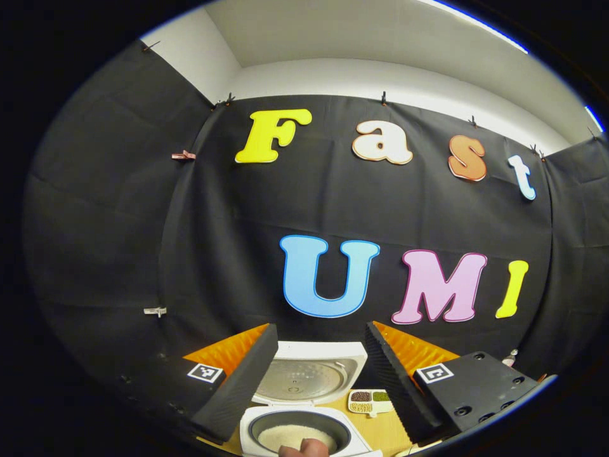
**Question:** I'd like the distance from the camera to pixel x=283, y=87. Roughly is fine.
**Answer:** I'd estimate 32 in.

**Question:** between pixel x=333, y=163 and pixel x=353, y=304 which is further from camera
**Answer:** The farther one is pixel x=333, y=163.

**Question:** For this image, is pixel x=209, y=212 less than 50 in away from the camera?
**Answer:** Yes.

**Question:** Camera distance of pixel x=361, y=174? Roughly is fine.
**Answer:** Pixel x=361, y=174 sits about 27 in away.

